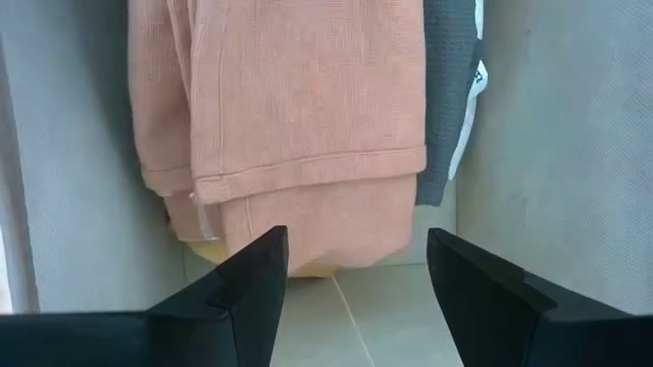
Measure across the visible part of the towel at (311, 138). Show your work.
Actual size ≈ 17.7 cm
Opposite edges: (135, 138), (423, 138)
Apparent size = 423 − 135 = 288 px
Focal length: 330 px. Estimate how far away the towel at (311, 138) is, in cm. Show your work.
Depth = focal length × actual size / apparent size = 330 × 17.7 / 288 = 20.3 cm
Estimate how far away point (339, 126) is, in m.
0.193
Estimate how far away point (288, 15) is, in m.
0.174
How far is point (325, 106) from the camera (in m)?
0.189
